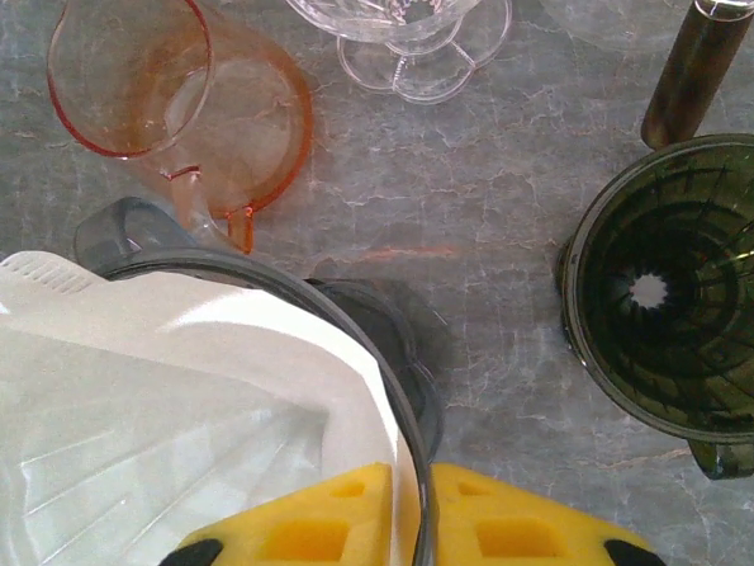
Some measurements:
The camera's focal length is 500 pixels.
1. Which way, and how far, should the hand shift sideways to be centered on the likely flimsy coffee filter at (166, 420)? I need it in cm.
6.5 cm to the left
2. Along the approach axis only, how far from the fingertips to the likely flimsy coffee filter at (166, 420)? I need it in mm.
35 mm
